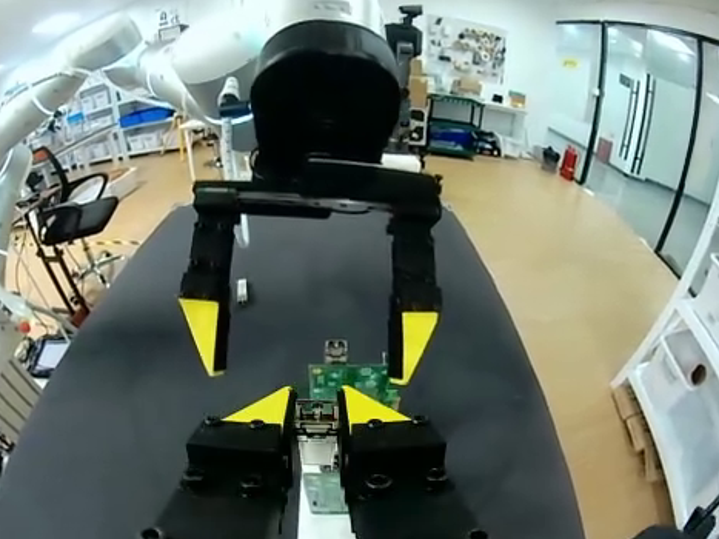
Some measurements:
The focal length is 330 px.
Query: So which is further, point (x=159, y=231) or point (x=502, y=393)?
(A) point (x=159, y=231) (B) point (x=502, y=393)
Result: A
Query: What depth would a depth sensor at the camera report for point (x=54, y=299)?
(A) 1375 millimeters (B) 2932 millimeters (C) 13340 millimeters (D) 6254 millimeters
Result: A
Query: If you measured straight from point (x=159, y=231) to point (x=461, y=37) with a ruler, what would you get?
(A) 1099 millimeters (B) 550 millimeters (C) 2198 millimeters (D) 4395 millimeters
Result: D
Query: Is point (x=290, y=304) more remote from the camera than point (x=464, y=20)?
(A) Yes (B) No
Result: B
